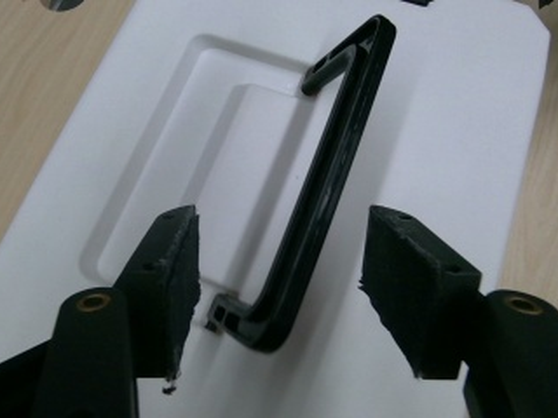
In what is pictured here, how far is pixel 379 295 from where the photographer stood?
0.097 metres

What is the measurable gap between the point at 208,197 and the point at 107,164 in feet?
0.168

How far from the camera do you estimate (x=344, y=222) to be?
0.165m

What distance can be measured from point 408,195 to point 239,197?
74 millimetres

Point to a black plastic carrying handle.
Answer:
(319,199)

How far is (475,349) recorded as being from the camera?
0.072 metres

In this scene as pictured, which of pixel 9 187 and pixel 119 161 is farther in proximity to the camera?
pixel 9 187

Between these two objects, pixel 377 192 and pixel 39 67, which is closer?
pixel 377 192

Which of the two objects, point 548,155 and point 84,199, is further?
point 548,155

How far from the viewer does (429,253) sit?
7.9cm

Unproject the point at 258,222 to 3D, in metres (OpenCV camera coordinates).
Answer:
(-0.009, 0.006, 0.166)

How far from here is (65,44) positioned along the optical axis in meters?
0.325

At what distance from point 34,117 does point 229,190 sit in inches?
9.51

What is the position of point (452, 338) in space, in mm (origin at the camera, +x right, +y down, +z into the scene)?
(34, 25, 76)

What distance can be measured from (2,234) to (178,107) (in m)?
0.207

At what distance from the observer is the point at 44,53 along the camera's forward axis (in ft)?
1.058

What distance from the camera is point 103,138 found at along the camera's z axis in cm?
17.5

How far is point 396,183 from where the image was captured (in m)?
0.170
